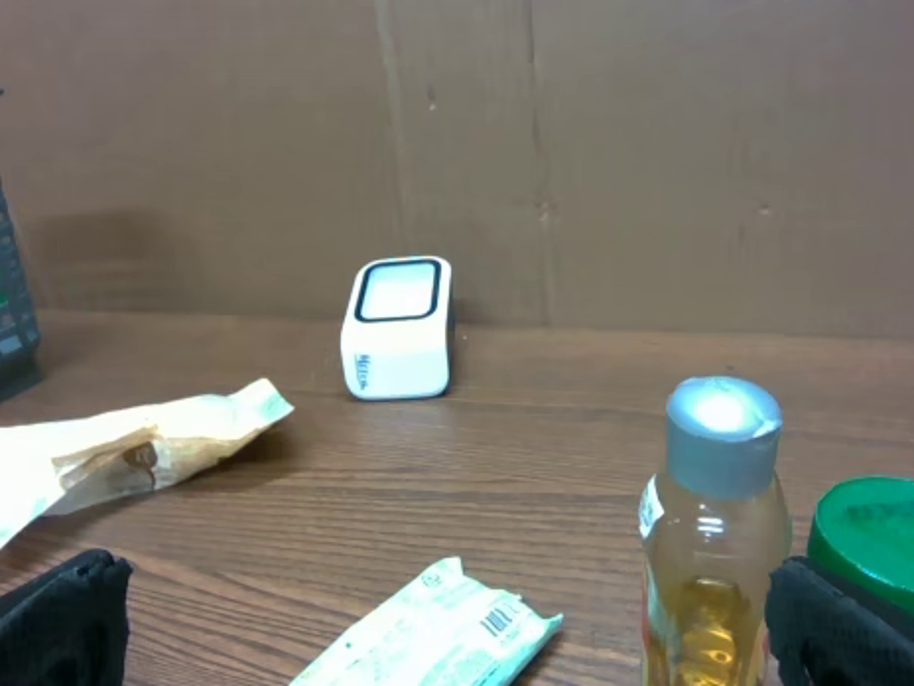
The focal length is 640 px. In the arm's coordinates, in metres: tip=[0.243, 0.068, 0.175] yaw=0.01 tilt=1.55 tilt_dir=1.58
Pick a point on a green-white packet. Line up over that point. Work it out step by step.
Green-white packet: pixel (436, 651)
Going straight down, the gripper lands: below the picture
Gap right in the picture ~ -0.030 m
Gap up in the picture ~ 0.125 m
Picture right, in the arm's axes = (cos(yaw), sin(yaw)) = (cos(0.01), sin(0.01)) = (1.000, 0.010)
Picture up, in the arm's axes = (-sin(yaw), cos(yaw)) = (-0.010, 1.000)
Move = gap right * picture right + gap up * picture up = -0.030 * (1.000, 0.010) + 0.125 * (-0.010, 1.000) = (-0.031, 0.125) m
Goal = tip + move = (0.243, 0.068) + (-0.031, 0.125) = (0.212, 0.193) m
Distance to move = sqrt((-0.031)**2 + 0.125**2) = 0.129 m
Already lined up (within 0.02 m)? 0.129 >= 0.02, so no
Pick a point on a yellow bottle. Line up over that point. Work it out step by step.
Yellow bottle: pixel (716, 531)
Going straight down, the gripper lands: below the picture
Gap right in the picture ~ 0.066 m
Gap up in the picture ~ 0.070 m
Picture right, in the arm's axes = (cos(yaw), sin(yaw)) = (cos(0.01), sin(0.01)) = (1.000, 0.010)
Picture up, in the arm's axes = (-sin(yaw), cos(yaw)) = (-0.010, 1.000)
Move = gap right * picture right + gap up * picture up = 0.066 * (1.000, 0.010) + 0.070 * (-0.010, 1.000) = (0.065, 0.071) m
Goal = tip + move = (0.243, 0.068) + (0.065, 0.071) = (0.308, 0.139) m
Distance to move = sqrt(0.065**2 + 0.071**2) = 0.096 m
Already lined up (within 0.02 m)? 0.096 >= 0.02, so no
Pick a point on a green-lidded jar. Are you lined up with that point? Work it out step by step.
Green-lidded jar: pixel (905, 535)
Going straight down, the gripper lands: below the picture
Gap right in the picture ~ 0.152 m
Gap up in the picture ~ 0.111 m
Picture right, in the arm's axes = (cos(yaw), sin(yaw)) = (cos(0.01), sin(0.01)) = (1.000, 0.010)
Picture up, in the arm's axes = (-sin(yaw), cos(yaw)) = (-0.010, 1.000)
Move = gap right * picture right + gap up * picture up = 0.152 * (1.000, 0.010) + 0.111 * (-0.010, 1.000) = (0.151, 0.113) m
Goal = tip + move = (0.243, 0.068) + (0.151, 0.113) = (0.394, 0.181) m
Distance to move = sqrt(0.151**2 + 0.113**2) = 0.189 m
Lined up (within 0.02 m)? 0.189 >= 0.02, so no
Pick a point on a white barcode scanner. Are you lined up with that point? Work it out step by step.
White barcode scanner: pixel (400, 324)
Going straight down, the gripper lands: below the picture
Gap right in the picture ~ -0.067 m
Gap up in the picture ~ 0.418 m
Picture right, in the arm's axes = (cos(yaw), sin(yaw)) = (cos(0.01), sin(0.01)) = (1.000, 0.010)
Picture up, in the arm's axes = (-sin(yaw), cos(yaw)) = (-0.010, 1.000)
Move = gap right * picture right + gap up * picture up = -0.067 * (1.000, 0.010) + 0.418 * (-0.010, 1.000) = (-0.071, 0.417) m
Goal = tip + move = (0.243, 0.068) + (-0.071, 0.417) = (0.172, 0.485) m
Distance to move = sqrt((-0.071)**2 + 0.417**2) = 0.423 m
Lined up (within 0.02 m)? 0.423 >= 0.02, so no
